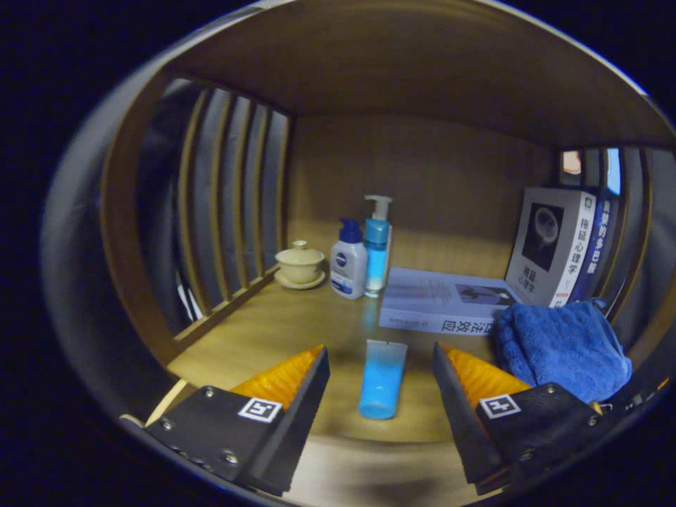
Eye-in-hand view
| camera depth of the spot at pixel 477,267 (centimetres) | 39.3 |
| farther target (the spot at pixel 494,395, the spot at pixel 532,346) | spot at pixel 532,346 |
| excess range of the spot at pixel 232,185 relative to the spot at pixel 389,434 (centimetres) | 16.4 |
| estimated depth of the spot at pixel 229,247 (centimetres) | 32.3 |
